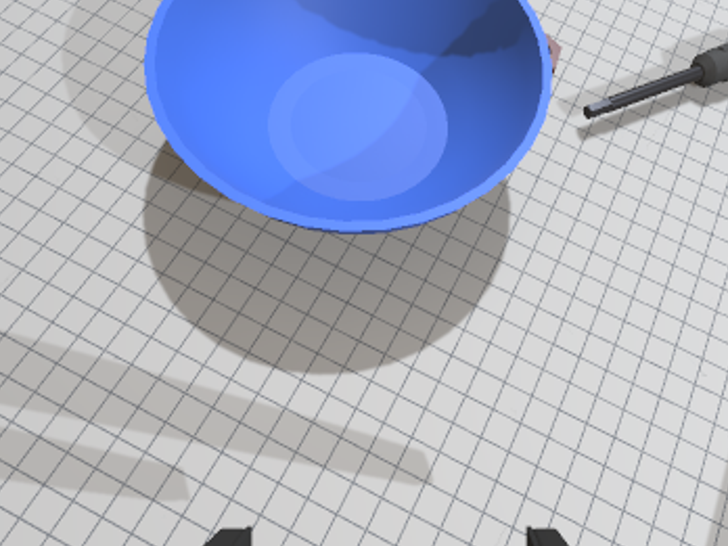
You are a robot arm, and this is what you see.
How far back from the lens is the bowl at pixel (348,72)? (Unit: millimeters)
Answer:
219 mm
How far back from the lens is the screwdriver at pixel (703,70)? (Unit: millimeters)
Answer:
210 mm
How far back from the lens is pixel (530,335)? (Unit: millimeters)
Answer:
181 mm
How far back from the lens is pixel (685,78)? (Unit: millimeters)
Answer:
209 mm
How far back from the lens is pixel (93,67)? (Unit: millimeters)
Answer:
225 mm
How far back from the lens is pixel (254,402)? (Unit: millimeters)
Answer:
176 mm
